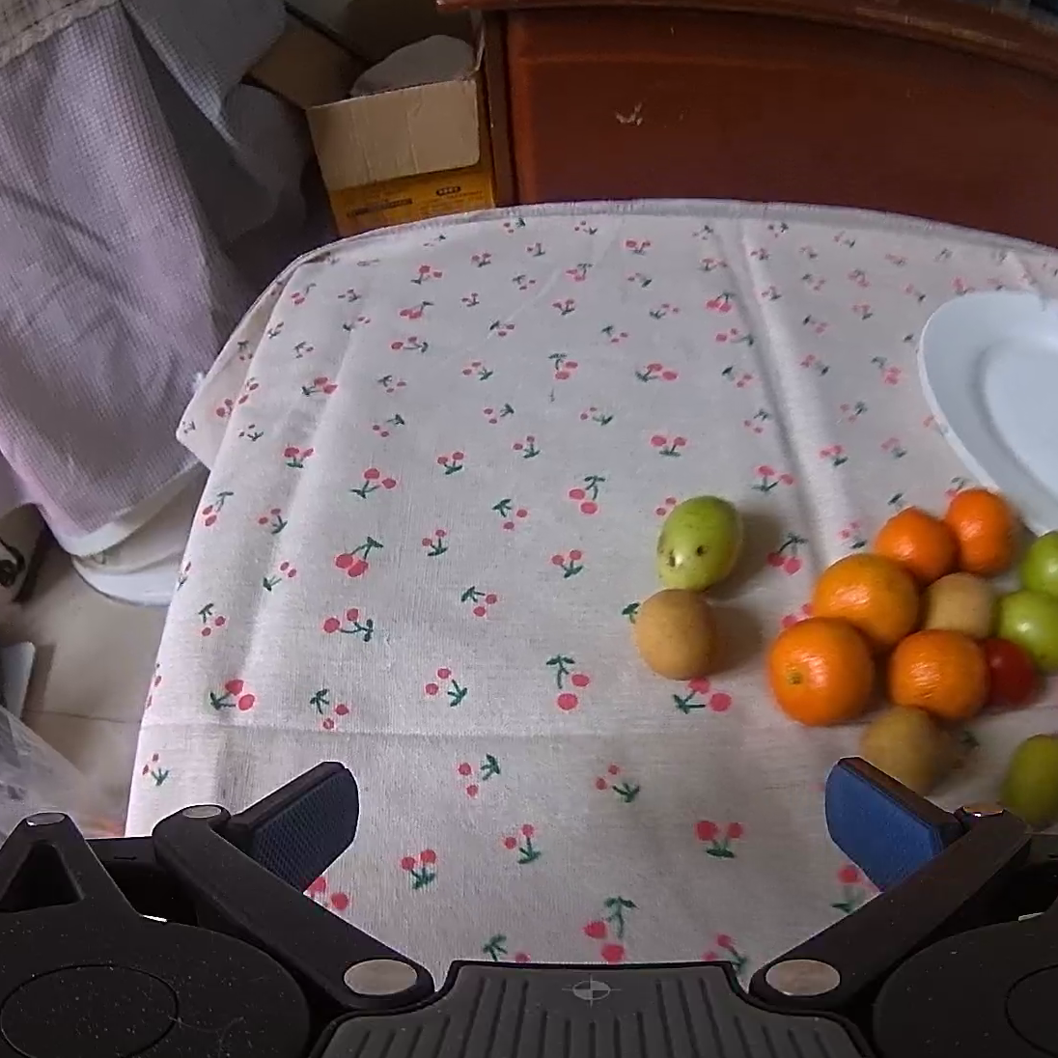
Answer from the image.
Input: To set a cup down as far from the yellow-green oval fruit at pixel (699, 542) as possible, which side of the image should it go on, right or left?
Output: left
Input: Which vertical line of a 3x3 composition grid lies farther from the dark wooden headboard at pixel (834, 111): right or left?
Output: left
Input: Is the yellow-green oval fruit at pixel (699, 542)'s pixel x-coordinate greater than half the image width?
Output: yes
Input: To move the dark wooden headboard at pixel (834, 111) away from the middle of the image, do I slide it left or right?
Output: right
